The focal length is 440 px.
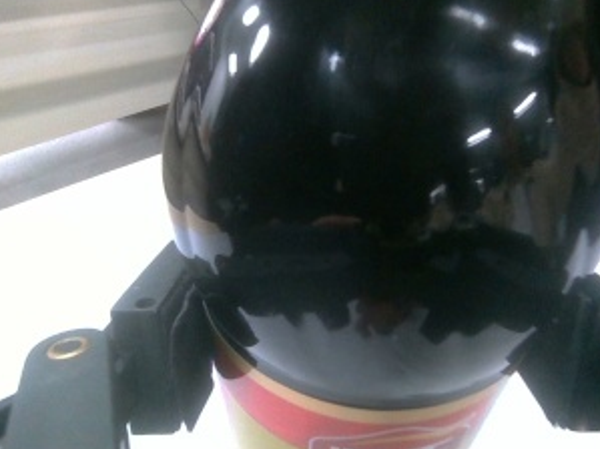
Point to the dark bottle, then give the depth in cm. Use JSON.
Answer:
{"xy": [390, 171], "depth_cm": 4.7}

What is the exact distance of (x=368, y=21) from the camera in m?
0.05

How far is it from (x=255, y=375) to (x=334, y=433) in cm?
1.7

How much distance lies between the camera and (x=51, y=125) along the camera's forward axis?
136.7cm

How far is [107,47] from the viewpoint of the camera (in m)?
1.40

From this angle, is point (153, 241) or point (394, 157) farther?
point (153, 241)

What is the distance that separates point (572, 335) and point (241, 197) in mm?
60

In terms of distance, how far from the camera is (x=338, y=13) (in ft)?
0.15

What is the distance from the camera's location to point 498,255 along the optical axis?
52mm

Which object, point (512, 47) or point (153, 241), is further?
point (153, 241)

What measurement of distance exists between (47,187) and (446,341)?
168.5 centimetres

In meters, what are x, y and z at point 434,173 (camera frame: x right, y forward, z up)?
(0.015, 0.047, 0.006)

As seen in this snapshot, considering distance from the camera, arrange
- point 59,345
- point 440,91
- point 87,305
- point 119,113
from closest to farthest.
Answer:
point 440,91 → point 59,345 → point 87,305 → point 119,113

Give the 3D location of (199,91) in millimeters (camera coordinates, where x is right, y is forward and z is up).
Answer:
(-13, 57, 17)

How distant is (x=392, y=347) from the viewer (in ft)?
0.19

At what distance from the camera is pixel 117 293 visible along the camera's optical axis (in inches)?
10.08

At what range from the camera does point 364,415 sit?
0.07m

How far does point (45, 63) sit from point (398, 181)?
1.52m
